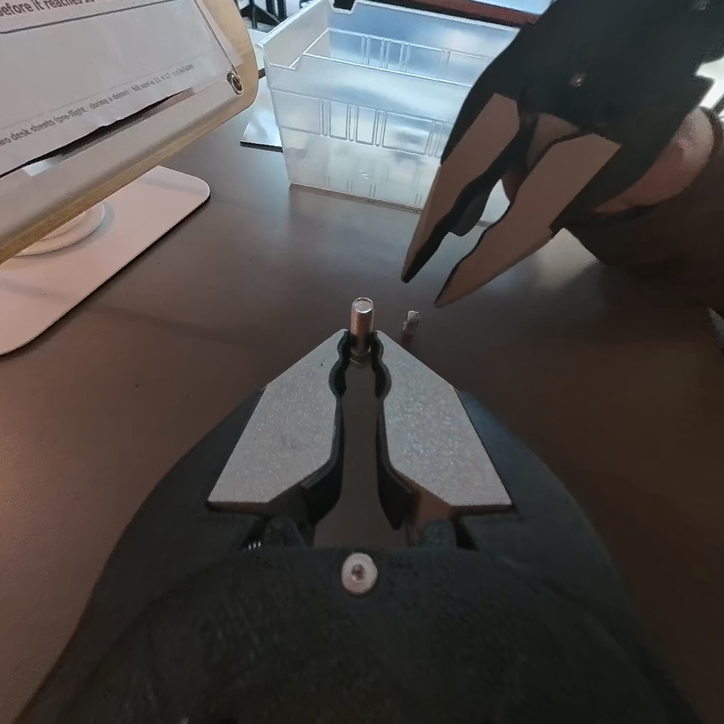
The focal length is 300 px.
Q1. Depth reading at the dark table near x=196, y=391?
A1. 0.184 m.

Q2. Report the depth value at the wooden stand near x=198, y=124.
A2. 0.189 m.

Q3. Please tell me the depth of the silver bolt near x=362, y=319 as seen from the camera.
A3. 0.126 m.

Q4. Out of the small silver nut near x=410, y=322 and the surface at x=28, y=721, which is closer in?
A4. The surface at x=28, y=721.

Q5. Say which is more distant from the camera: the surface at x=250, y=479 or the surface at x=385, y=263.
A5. The surface at x=385, y=263.

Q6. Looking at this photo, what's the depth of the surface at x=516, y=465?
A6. 0.072 m.

